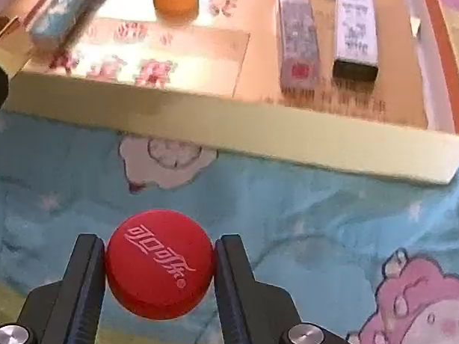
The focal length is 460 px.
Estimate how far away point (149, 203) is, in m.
0.195
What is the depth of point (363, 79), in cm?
23.2
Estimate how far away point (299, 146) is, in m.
0.193
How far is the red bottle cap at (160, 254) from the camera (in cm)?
12.3
